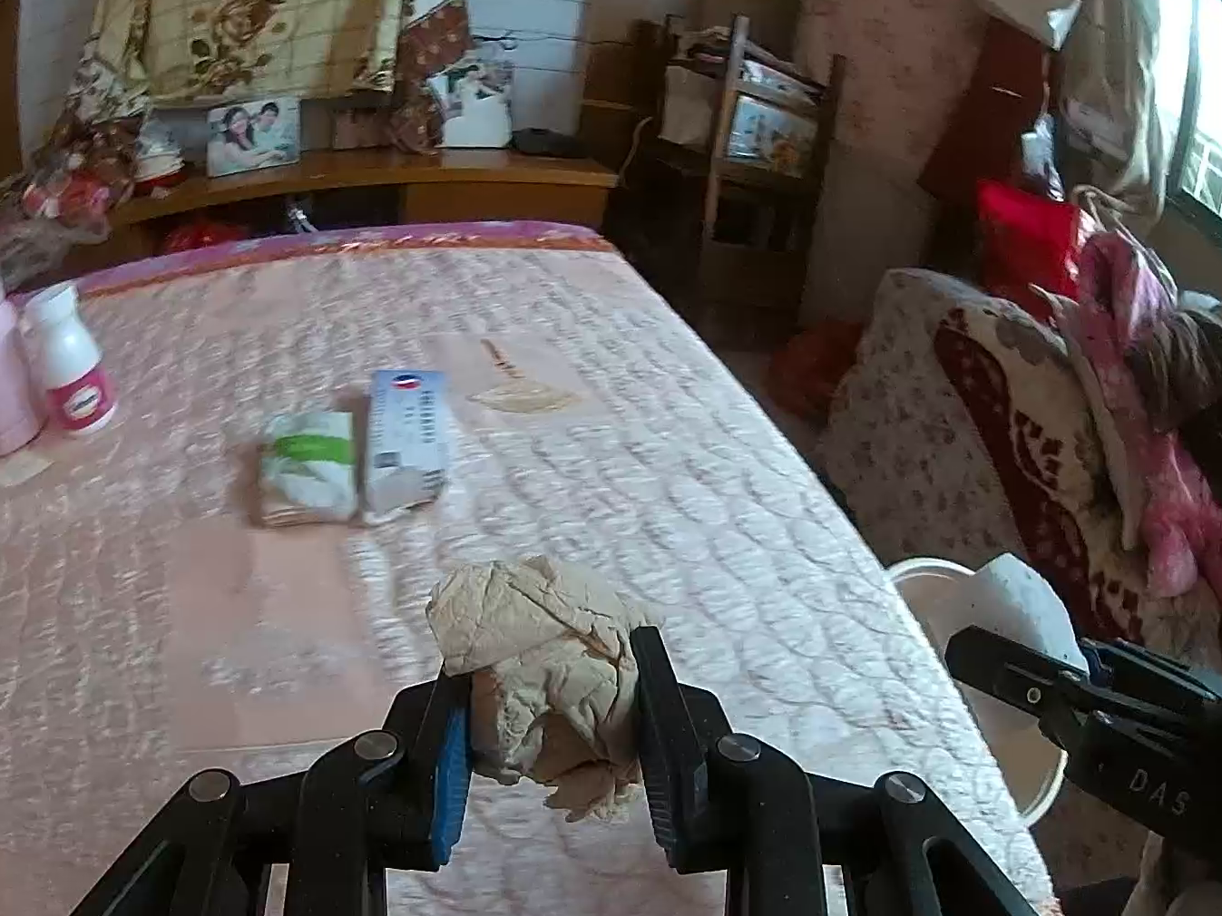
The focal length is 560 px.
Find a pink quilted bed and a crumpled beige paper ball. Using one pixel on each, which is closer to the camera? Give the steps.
Pink quilted bed: at (108, 643), depth ≈ 19.8 cm
Crumpled beige paper ball: at (540, 657), depth ≈ 9.9 cm
Compare the depths: 9.9 < 19.8
Closer: crumpled beige paper ball
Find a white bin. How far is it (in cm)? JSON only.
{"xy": [931, 584], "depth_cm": 43.3}
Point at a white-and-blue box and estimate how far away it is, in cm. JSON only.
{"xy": [407, 439], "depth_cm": 29.7}
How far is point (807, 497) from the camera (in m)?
0.334
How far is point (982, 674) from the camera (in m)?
0.127
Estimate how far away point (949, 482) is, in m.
0.700
